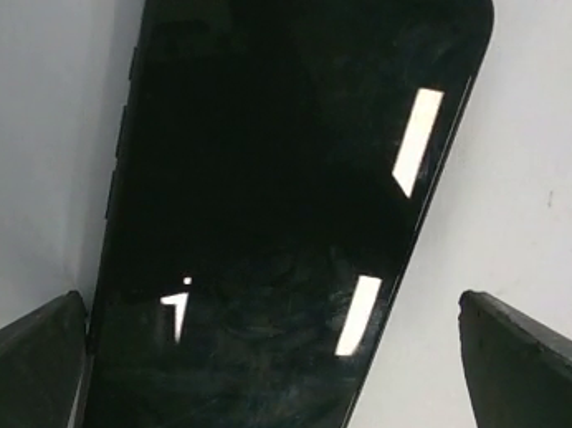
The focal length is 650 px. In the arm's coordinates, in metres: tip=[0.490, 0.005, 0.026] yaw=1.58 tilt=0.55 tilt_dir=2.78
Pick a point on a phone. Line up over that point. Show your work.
Phone: at (308, 58)
Spot straight below the gripper: (267, 307)
Error right in the picture ~ 0.009 m
Error up in the picture ~ 0.057 m
Picture right, in the arm's axes = (cos(yaw), sin(yaw)) = (cos(1.58), sin(1.58)) = (-0.009, 1.000)
Picture up, in the arm's axes = (-sin(yaw), cos(yaw)) = (-1.000, -0.009)
Move = error right * picture right + error up * picture up = 0.009 * (-0.009, 1.000) + 0.057 * (-1.000, -0.009) = (-0.057, 0.008) m
Target = tip + move = (0.490, 0.005) + (-0.057, 0.008) = (0.433, 0.013) m
Length of the move = sqrt((-0.057)**2 + 0.008**2) = 0.058 m
Lined up before moving (within 0.02 m)? 0.058 >= 0.02, so no
